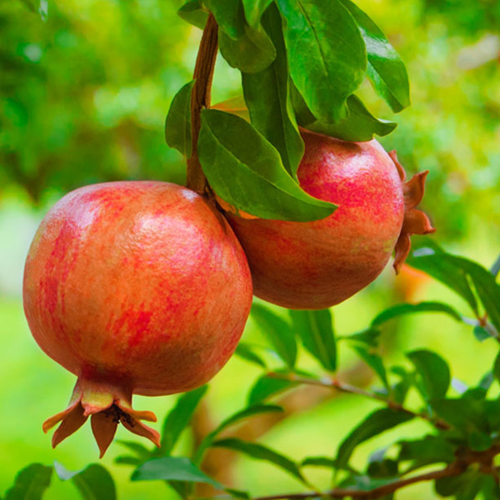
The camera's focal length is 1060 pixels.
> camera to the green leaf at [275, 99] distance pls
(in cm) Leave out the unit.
40.7
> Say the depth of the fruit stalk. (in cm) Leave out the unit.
41.3
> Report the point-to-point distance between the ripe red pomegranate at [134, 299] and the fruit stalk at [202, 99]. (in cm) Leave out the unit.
8.7
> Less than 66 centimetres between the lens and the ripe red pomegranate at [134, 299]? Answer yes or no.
yes
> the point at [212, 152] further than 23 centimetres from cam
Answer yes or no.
yes
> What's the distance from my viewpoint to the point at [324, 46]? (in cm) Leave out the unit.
38.9
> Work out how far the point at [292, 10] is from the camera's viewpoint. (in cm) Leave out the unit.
38.9
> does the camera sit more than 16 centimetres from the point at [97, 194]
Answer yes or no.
yes
